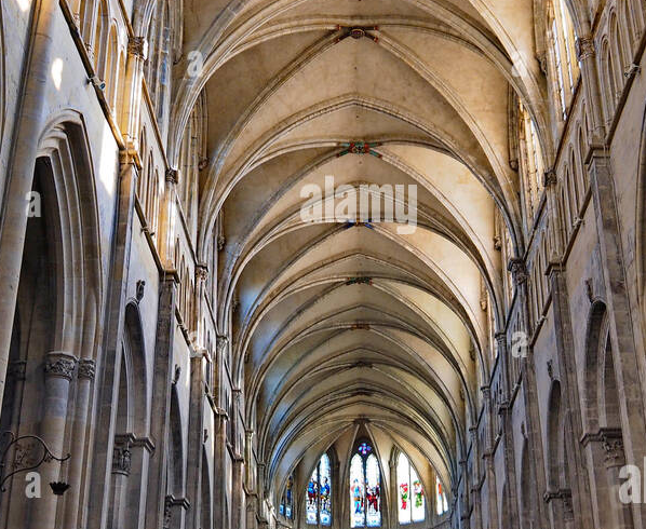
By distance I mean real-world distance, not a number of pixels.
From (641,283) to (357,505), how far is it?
1761 inches

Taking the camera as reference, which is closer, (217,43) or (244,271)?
(217,43)

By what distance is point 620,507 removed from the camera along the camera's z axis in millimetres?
18903

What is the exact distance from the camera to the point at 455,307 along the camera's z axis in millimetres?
37711

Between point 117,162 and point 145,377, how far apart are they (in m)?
4.89

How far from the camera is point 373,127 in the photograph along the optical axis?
104ft

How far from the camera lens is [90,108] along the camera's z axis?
15.9 metres

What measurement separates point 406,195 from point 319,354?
14.1 metres

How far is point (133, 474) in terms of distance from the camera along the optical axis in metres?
19.3

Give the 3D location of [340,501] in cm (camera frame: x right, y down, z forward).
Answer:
(103, 1338, 5836)

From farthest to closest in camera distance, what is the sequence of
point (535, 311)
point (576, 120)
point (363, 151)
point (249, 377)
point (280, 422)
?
point (280, 422), point (249, 377), point (363, 151), point (535, 311), point (576, 120)

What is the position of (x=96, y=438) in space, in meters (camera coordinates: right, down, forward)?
(-3.57, 2.76, 16.47)

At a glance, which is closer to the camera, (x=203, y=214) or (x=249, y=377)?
(x=203, y=214)

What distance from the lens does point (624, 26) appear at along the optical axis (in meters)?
17.3

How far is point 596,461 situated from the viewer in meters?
19.8

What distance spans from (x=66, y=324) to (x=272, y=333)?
26503 millimetres

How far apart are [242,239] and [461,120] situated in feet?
27.0

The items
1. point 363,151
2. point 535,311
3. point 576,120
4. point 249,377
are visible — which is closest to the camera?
point 576,120

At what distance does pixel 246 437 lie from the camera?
40526 mm

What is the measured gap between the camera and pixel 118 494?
18.2 metres

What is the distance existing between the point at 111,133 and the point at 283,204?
662 inches

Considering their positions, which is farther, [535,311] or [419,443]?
[419,443]

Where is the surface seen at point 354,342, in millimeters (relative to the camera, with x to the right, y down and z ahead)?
(1466, 3565, 46976)
